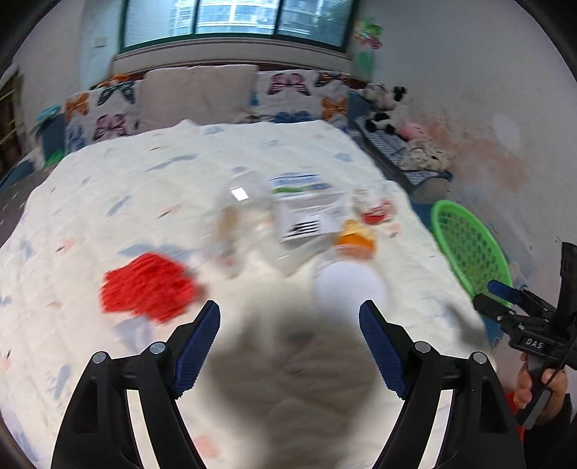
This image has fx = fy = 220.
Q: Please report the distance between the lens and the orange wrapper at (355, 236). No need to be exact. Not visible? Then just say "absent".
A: 10 in
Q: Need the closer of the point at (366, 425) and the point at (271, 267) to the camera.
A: The point at (366, 425)
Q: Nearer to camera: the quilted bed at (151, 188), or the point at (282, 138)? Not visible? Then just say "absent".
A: The quilted bed at (151, 188)
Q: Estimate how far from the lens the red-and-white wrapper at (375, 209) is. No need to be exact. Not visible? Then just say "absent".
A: 10 in
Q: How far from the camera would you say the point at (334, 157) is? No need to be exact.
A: 17 in
